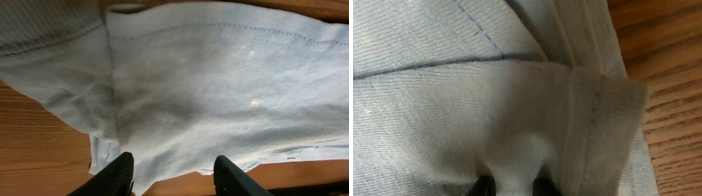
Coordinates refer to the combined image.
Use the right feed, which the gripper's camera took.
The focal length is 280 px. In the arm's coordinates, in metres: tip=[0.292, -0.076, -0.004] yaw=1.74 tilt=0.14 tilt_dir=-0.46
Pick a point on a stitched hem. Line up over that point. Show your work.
Stitched hem: at (600, 134)
Spot straight below the gripper: (512, 191)
Gap right in the image ≈ 0.027 m
Gap up in the image ≈ 0.025 m
Image right, in the arm's axes = (cos(yaw), sin(yaw)) = (cos(1.74), sin(1.74)) = (-0.168, 0.986)
Image up, in the arm's axes = (-sin(yaw), cos(yaw)) = (-0.986, -0.168)
Move = gap right · image right + gap up · image up = 0.027 · (-0.168, 0.986) + 0.025 · (-0.986, -0.168) = (-0.029, 0.022) m
New position = tip + move = (0.292, -0.076) + (-0.029, 0.022) = (0.263, -0.054) m
Distance to move = √((-0.029)² + 0.022²) = 0.036 m
Lined up to begin with (within 0.02 m)? 0.036 ≥ 0.02, so no
